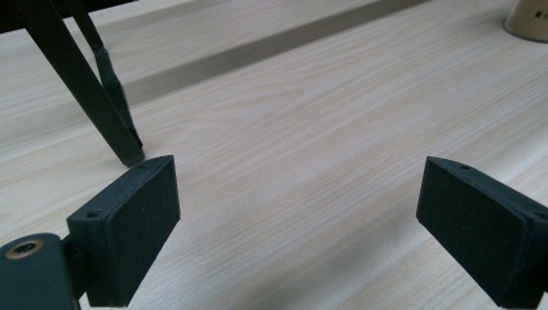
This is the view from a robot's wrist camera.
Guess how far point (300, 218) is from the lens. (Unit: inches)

5.6 inches

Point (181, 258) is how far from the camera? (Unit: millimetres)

131 millimetres

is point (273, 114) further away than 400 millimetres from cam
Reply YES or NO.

NO

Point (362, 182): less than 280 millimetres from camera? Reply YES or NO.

YES

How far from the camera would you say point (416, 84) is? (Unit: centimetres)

22.1 centimetres

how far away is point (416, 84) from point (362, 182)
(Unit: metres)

0.115 metres

